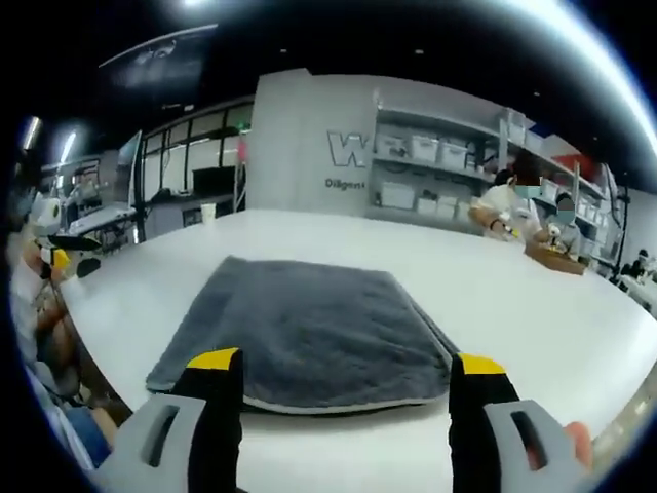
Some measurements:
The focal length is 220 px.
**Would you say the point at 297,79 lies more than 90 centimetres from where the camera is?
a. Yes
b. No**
a

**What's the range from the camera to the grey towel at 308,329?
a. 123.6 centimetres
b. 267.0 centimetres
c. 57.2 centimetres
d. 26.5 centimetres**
d

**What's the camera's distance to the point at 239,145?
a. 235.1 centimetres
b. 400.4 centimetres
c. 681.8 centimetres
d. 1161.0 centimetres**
a

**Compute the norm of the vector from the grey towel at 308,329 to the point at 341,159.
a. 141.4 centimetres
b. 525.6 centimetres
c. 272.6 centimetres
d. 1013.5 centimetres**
c

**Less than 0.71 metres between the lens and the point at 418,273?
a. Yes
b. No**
a

